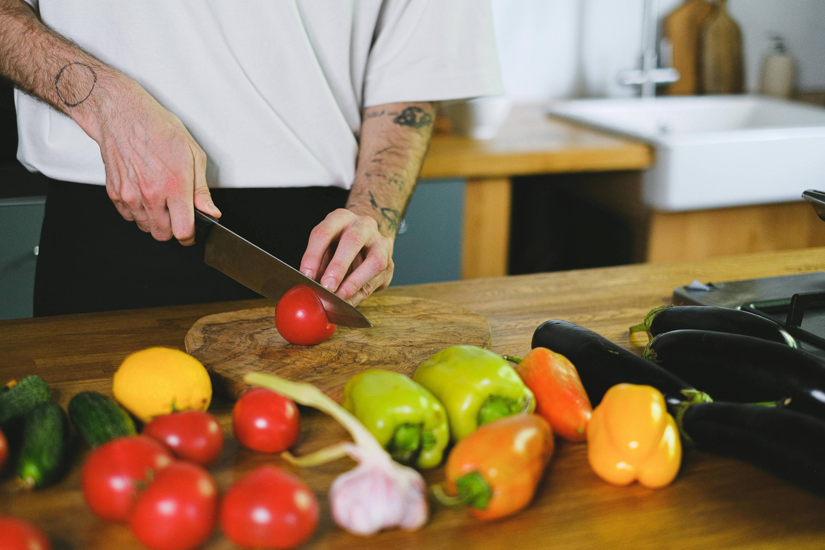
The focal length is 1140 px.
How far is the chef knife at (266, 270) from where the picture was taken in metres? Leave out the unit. 1.18
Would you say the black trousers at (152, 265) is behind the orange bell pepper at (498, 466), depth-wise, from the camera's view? yes
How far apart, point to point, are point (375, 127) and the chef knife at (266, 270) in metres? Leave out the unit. 0.32
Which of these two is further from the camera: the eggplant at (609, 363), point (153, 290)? point (153, 290)
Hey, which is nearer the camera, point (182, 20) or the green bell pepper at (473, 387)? green bell pepper at (473, 387)
